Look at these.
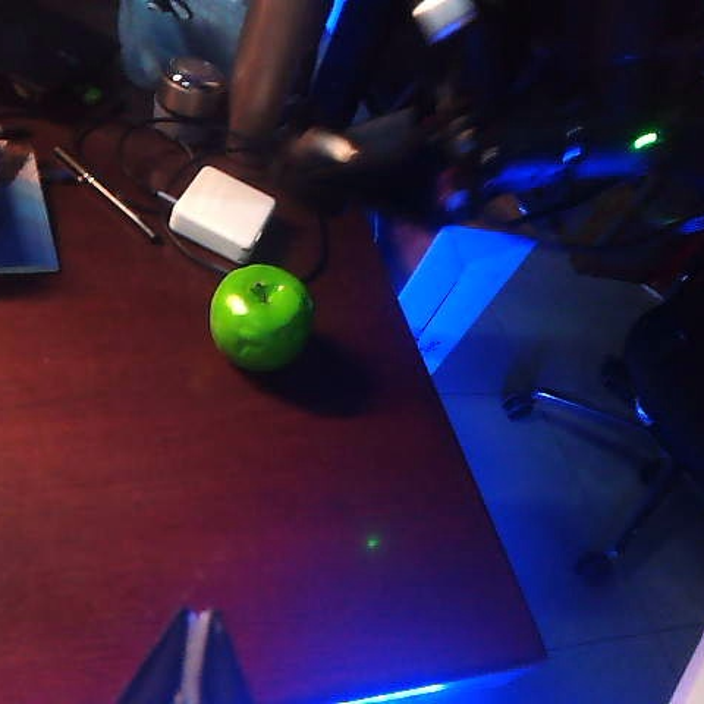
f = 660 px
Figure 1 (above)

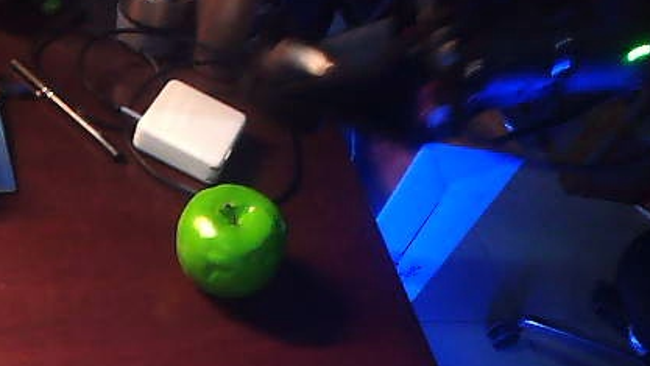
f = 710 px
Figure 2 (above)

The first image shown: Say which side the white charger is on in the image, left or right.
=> left
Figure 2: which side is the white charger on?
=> left
